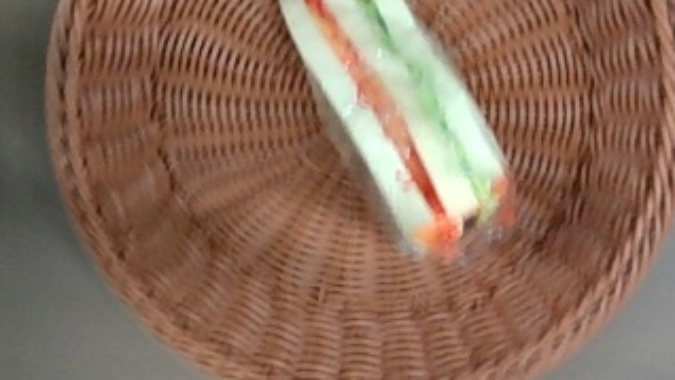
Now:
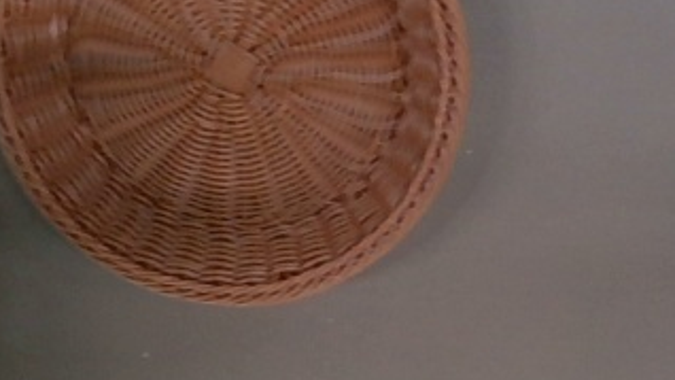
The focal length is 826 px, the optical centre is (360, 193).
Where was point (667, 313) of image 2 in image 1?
out of view
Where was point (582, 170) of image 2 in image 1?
out of view
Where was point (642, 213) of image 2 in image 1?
out of view
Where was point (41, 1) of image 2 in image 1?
out of view
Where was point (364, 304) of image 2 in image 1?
out of view
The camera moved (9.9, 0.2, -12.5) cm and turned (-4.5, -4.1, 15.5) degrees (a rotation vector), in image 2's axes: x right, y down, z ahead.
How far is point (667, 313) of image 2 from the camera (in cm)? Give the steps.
In image 1: out of view, so can't triangulate
Depth ≈ 58.5 cm
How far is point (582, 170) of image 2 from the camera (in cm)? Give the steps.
In image 1: out of view, so can't triangulate
Depth ≈ 55.6 cm
